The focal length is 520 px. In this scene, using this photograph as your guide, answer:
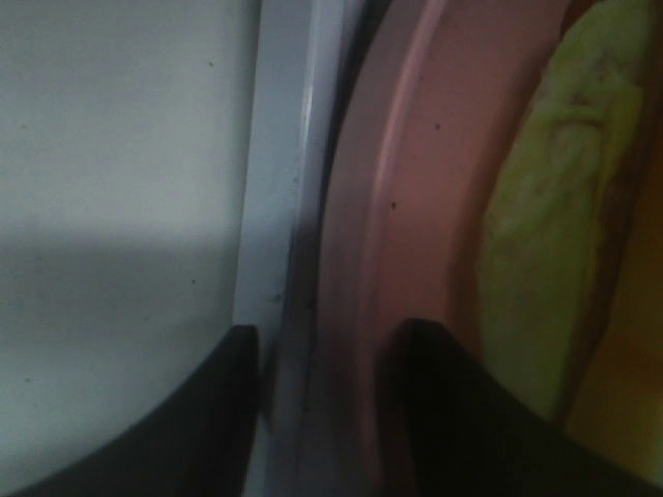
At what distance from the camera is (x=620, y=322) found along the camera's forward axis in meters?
0.135

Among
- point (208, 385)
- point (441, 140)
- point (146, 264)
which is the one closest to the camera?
point (208, 385)

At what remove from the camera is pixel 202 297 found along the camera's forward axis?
0.155 meters

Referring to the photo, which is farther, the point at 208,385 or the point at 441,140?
the point at 441,140

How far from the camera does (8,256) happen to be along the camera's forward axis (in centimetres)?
12.8

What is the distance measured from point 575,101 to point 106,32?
4.77 inches

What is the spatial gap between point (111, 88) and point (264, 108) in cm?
4.1

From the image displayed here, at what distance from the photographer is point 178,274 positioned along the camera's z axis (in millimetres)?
151

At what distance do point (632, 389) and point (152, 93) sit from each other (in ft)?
0.474

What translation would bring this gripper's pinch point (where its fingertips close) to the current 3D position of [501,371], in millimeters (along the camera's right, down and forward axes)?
(43, 5, 13)

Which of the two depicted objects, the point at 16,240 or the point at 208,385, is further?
the point at 16,240

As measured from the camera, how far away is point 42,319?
13.3 cm

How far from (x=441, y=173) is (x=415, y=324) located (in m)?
0.037

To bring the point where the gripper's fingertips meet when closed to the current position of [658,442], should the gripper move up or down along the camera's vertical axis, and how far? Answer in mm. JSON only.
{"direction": "down", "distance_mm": 19}

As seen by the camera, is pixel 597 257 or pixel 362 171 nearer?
pixel 362 171

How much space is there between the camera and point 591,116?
13.4cm

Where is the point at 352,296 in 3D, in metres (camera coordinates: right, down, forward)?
(0.004, 0.012, 0.093)

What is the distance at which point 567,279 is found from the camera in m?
0.133

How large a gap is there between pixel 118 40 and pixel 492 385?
12.1 cm

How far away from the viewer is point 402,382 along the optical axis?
0.119 m

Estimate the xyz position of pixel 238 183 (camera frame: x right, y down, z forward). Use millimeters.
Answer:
(-28, -14, 157)

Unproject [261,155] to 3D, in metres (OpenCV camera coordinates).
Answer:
(-0.018, -0.018, 0.130)

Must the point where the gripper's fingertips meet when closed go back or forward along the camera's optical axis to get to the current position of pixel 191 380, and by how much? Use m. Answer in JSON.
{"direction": "back", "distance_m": 0.030}

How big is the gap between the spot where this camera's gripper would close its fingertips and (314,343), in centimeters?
0.6

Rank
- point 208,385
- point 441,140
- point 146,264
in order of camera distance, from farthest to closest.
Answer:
point 146,264 → point 441,140 → point 208,385

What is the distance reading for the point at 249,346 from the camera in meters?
0.104
